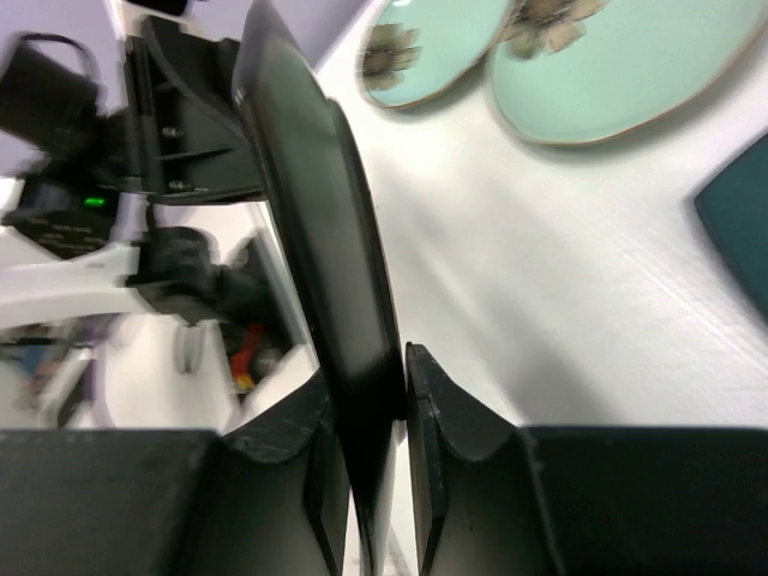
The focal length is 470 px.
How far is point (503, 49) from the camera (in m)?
0.42
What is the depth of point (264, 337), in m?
0.52
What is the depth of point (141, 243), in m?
0.46
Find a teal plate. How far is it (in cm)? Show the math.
Pixel: (582, 71)
Edges: (487, 72), (721, 72)
Apparent size = 721 − 487 = 234 px
Physical size ≈ 18.1 cm
Distance from the camera = focal length × physical size ÷ apparent size = 470 × 18.1 ÷ 234 = 36.4 cm
